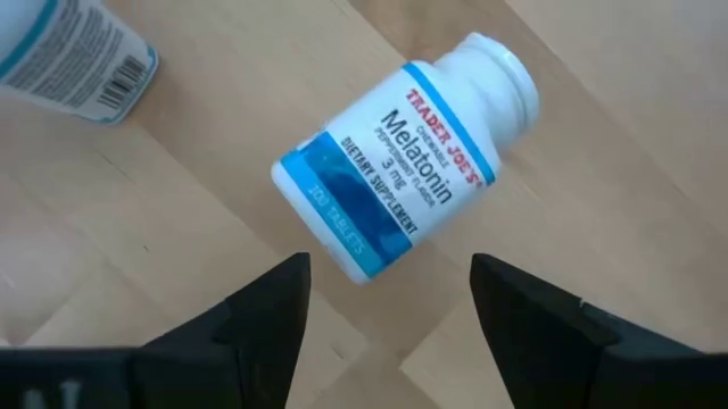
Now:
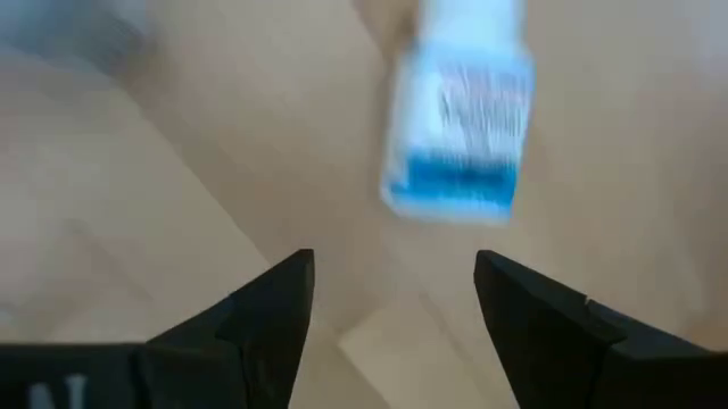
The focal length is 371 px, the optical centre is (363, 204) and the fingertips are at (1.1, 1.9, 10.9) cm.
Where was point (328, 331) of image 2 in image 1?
[387, 354]
